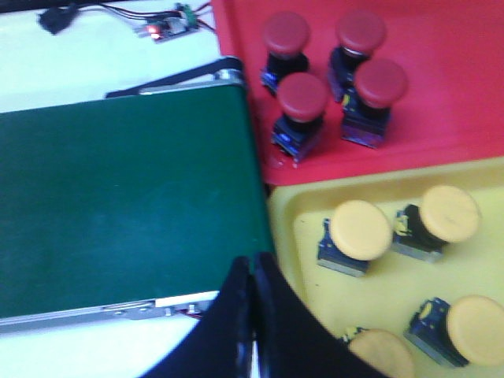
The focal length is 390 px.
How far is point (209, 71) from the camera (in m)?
0.303
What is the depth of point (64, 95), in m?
0.379
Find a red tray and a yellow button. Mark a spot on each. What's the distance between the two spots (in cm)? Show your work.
Red tray: pixel (445, 42), depth ≈ 38.4 cm
Yellow button: pixel (475, 318), depth ≈ 22.8 cm
Difference in the image plane ≈ 22.4 cm
Depth difference = 38.4 - 22.8 = 15.6 cm
Straight-line distance = √(difference in the image plane² + depth difference²) = √(22.4² + 15.6²) = 27.3 cm
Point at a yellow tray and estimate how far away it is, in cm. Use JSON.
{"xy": [380, 299], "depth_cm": 30.1}
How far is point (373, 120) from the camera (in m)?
0.313
